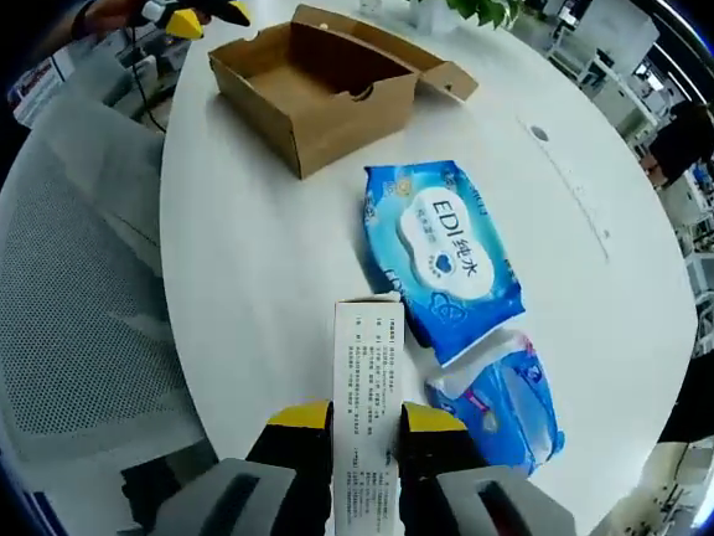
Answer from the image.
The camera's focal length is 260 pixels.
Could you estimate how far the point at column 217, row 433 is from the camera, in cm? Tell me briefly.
About 18.3 cm.
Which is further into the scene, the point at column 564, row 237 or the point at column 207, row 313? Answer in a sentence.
The point at column 564, row 237 is farther.
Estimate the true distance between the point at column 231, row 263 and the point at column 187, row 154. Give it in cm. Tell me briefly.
Close to 19.7 cm.
